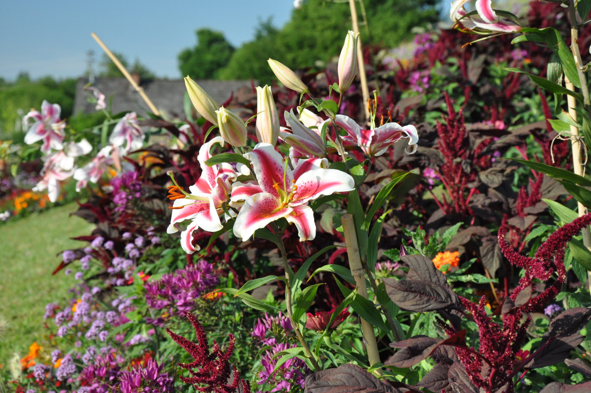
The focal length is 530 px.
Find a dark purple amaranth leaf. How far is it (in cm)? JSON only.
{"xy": [421, 295], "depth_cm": 73.4}
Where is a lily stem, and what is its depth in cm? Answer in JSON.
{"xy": [289, 299], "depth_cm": 87.0}
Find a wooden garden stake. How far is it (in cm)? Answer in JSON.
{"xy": [360, 285], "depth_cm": 86.0}
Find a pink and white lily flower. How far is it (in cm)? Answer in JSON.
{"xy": [285, 191], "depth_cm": 78.4}
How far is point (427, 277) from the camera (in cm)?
75.8
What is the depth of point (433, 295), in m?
0.734
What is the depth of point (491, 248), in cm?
129.5
